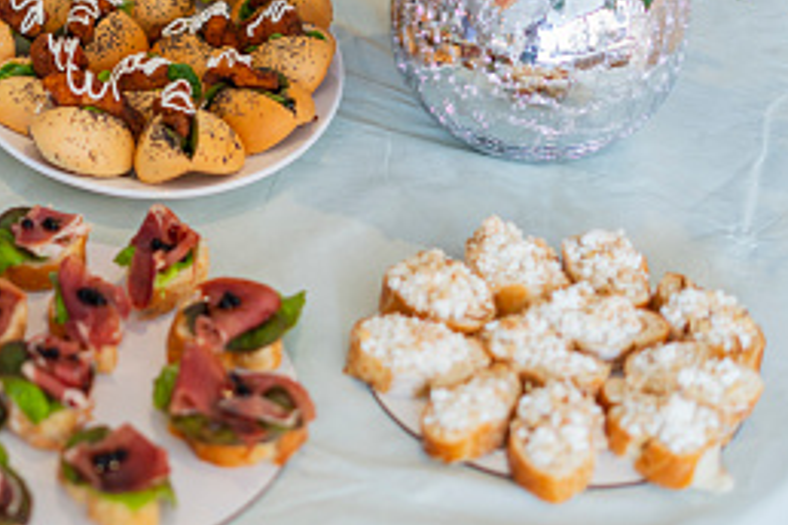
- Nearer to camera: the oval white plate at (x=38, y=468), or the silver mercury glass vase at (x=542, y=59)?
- The oval white plate
